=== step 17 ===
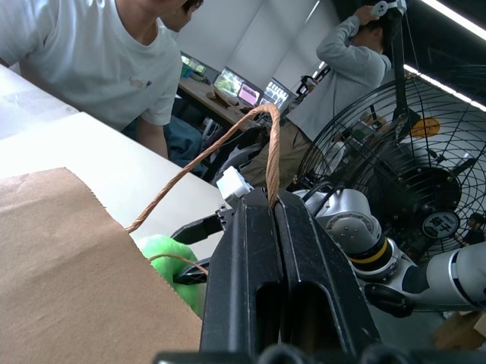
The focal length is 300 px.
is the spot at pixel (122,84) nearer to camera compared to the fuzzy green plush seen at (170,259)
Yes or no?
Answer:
no
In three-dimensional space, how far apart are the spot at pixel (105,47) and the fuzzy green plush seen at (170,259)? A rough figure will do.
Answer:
0.63 m
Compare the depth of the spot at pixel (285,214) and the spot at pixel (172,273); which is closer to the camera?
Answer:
the spot at pixel (285,214)
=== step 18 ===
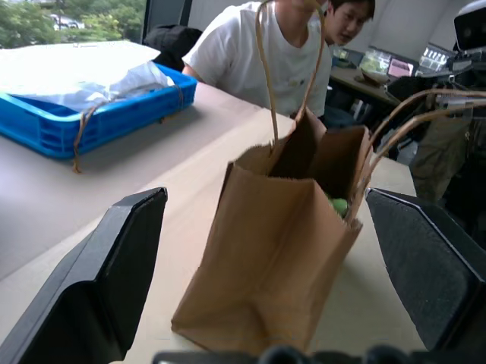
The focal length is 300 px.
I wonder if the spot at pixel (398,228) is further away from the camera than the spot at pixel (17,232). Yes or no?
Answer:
no
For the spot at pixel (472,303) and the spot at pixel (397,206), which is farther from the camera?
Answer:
the spot at pixel (397,206)
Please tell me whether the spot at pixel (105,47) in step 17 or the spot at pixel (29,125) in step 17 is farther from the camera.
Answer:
the spot at pixel (105,47) in step 17
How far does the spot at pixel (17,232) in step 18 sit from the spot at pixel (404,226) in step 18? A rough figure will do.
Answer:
0.32 m
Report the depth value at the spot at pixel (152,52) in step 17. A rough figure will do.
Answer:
0.78 m
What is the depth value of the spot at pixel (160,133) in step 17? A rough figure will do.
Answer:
0.95 m
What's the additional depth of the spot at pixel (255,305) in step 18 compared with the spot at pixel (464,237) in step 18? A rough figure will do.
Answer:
0.16 m
